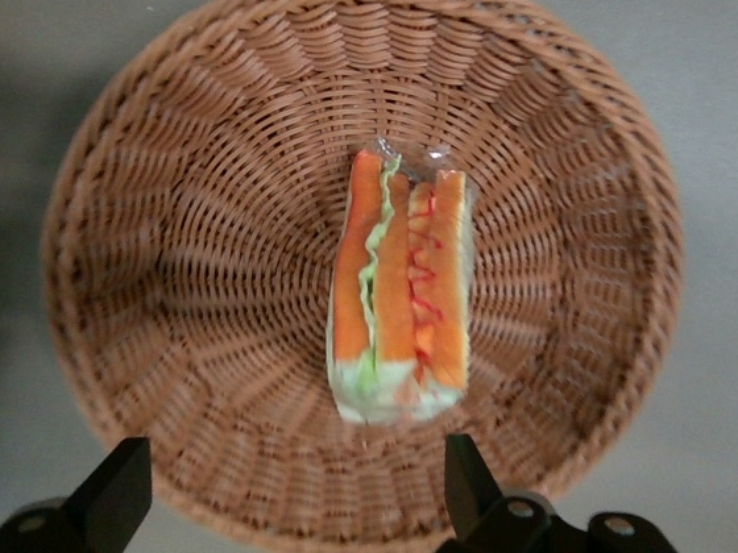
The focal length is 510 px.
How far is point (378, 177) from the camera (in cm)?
21.4
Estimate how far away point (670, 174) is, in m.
0.221
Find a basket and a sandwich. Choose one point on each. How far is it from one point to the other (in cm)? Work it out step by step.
Basket: at (210, 252), depth: about 25.8 cm
Sandwich: at (401, 298), depth: about 18.6 cm
Gap in the image plane: about 9.3 cm
Depth gap = 25.8 - 18.6 = 7.2 cm
Distance = sqrt(gap in the image plane^2 + depth gap^2) = sqrt(9.3^2 + 7.2^2) = 11.8 cm
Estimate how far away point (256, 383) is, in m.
0.281
